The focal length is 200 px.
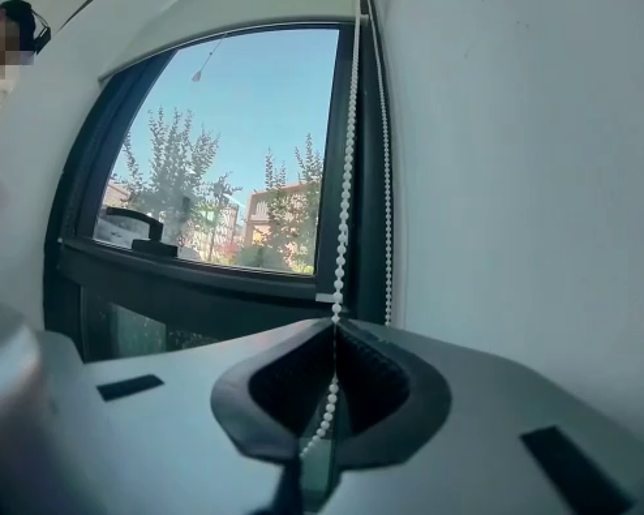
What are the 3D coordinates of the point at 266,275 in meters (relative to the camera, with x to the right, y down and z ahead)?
(-0.073, 0.025, 0.261)

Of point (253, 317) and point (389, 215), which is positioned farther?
point (253, 317)

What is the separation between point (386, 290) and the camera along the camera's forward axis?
19.3 cm

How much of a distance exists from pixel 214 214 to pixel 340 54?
0.38 metres

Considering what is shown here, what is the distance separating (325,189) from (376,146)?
0.279 feet

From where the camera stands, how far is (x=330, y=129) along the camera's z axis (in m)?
0.25

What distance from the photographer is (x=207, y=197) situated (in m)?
0.31

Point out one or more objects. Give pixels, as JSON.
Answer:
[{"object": "chain", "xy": [346, 184]}]

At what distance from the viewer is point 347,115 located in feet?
0.81

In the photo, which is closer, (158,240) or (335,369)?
(335,369)

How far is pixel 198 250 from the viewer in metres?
0.31

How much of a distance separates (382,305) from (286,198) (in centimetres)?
21.3

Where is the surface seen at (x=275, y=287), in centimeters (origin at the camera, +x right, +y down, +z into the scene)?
(-5.7, 3.7, 24.2)

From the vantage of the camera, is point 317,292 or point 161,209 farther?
point 161,209

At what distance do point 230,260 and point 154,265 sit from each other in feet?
0.40

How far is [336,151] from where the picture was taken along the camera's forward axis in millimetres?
247

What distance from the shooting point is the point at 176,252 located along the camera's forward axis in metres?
0.31

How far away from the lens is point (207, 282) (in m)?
0.25
